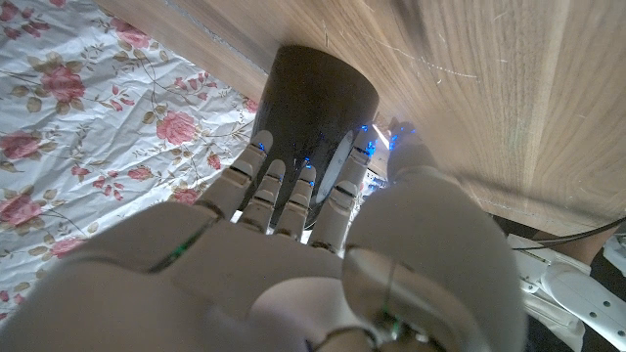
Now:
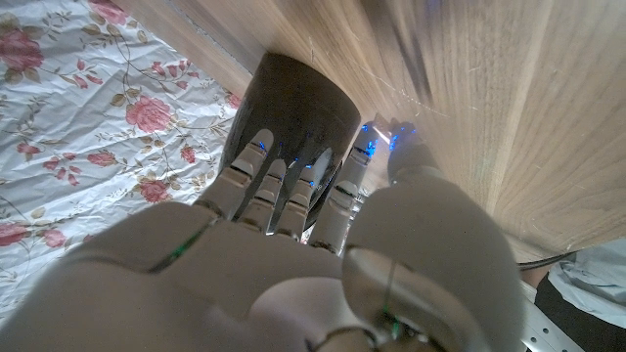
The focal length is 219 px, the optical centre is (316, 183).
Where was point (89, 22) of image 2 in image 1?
[118, 49]
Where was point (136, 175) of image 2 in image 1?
[170, 186]
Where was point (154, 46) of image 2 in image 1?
[174, 63]
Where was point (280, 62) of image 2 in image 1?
[294, 53]
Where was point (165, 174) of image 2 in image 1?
[196, 182]
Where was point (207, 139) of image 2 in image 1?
[230, 145]
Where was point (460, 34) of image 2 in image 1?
out of view
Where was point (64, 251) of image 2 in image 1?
hidden
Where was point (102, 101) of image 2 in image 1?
[135, 120]
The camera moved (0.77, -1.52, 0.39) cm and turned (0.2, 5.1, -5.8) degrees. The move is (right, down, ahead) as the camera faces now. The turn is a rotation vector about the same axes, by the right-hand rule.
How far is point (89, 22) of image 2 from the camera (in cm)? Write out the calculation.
Same point in image 1: (118, 49)
Lens distortion: small, but non-square pixels can throw off triangulation
Depth by eye ≈ 40.7 cm
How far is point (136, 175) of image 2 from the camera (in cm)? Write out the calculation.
Same point in image 1: (170, 186)
Lens distortion: small
Corrected for the turn = (170, 186) rotated by (-0.2, -5.1, 5.8) degrees = (140, 170)
Disparity in y = 170 - 175 = -5 px, too small to triangulate
Depth by eye ≈ 53.1 cm
